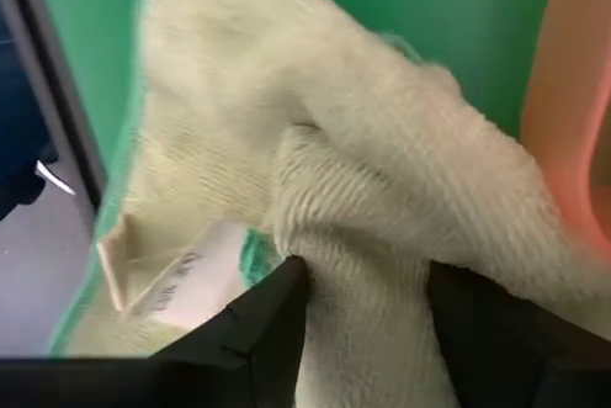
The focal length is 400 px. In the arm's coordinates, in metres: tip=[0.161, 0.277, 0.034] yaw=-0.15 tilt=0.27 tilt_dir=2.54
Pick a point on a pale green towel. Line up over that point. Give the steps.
Pale green towel: pixel (347, 186)
Where the gripper would land: (372, 276)
Offset right in the picture ≈ -0.006 m
Offset up in the picture ≈ 0.026 m
Picture right, in the arm's axes = (cos(yaw), sin(yaw)) = (cos(-0.15), sin(-0.15)) = (0.989, -0.149)
Picture up, in the arm's axes = (-sin(yaw), cos(yaw)) = (0.149, 0.989)
Move = offset right * picture right + offset up * picture up = -0.006 * (0.989, -0.149) + 0.026 * (0.149, 0.989) = (-0.002, 0.027) m
Target = tip + move = (0.161, 0.277) + (-0.002, 0.027) = (0.159, 0.304) m
Distance to move = sqrt((-0.002)^2 + 0.027^2) = 0.027 m
Lined up already (within 0.02 m)? 0.027 >= 0.02, so no
